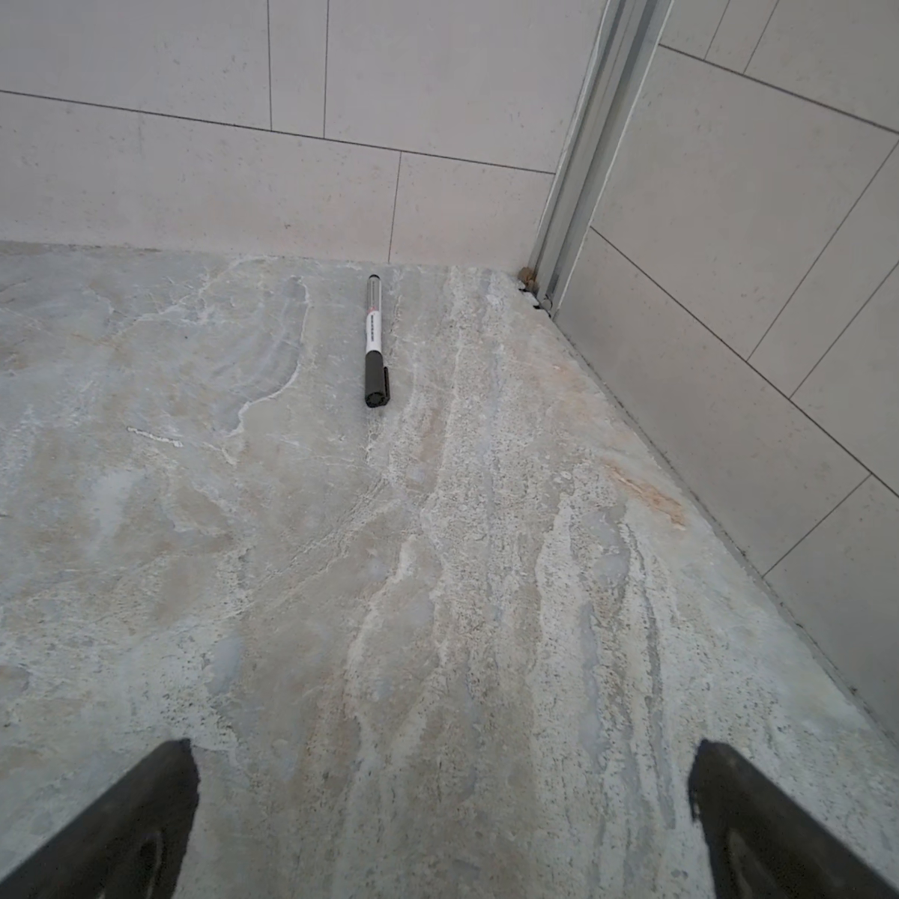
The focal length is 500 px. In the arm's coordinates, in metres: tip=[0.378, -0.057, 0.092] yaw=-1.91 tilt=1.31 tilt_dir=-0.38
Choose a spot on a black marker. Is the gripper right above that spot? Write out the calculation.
Black marker: pixel (377, 376)
Going straight down, the gripper lands at: (403, 867)
Offset right in the image ~ -0.034 m
Offset up in the image ~ 0.218 m
Image right, in the arm's axes = (cos(yaw), sin(yaw)) = (cos(-1.91), sin(-1.91)) = (-0.333, -0.943)
Image up, in the arm's axes = (-sin(yaw), cos(yaw)) = (0.943, -0.333)
Move = offset right * image right + offset up * image up = -0.034 * (-0.333, -0.943) + 0.218 * (0.943, -0.333) = (0.217, -0.041) m
Target = tip + move = (0.378, -0.057) + (0.217, -0.041) = (0.595, -0.098) m
Distance to move = sqrt(0.217**2 + (-0.041)**2) = 0.221 m
Lined up (within 0.02 m)? 0.221 >= 0.02, so no
